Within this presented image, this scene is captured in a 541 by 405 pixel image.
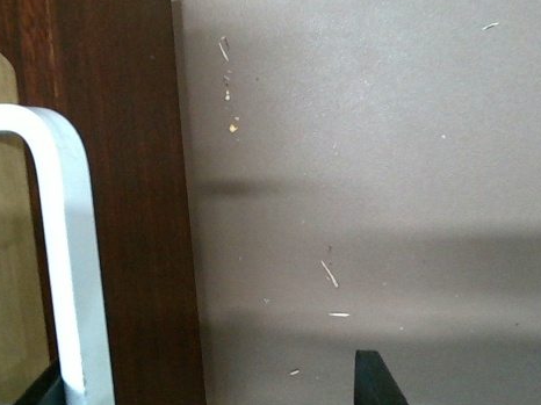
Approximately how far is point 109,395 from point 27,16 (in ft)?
0.435

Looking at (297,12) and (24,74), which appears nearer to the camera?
(24,74)

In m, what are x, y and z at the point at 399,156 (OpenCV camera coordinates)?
(0.066, -0.024, 0.233)

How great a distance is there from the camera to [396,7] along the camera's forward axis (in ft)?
0.732

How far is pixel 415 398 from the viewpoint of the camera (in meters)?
0.249

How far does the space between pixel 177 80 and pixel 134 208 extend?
8.6 cm

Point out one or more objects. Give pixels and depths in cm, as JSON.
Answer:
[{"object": "white handle", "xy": [67, 255], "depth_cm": 12.0}]

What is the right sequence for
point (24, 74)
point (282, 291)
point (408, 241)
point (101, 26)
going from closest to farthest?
point (24, 74), point (101, 26), point (408, 241), point (282, 291)

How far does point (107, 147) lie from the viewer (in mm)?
196

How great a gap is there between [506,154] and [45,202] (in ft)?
0.657

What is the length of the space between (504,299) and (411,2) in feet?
0.504

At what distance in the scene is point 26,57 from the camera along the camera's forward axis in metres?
0.154

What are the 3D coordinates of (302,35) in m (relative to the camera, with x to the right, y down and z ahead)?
(0.017, -0.090, 0.240)

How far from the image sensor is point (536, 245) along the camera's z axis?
21.9cm

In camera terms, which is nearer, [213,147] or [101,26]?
[101,26]

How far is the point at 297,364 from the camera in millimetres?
268

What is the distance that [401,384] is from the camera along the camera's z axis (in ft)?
0.820

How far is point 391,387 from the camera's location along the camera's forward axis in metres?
0.125
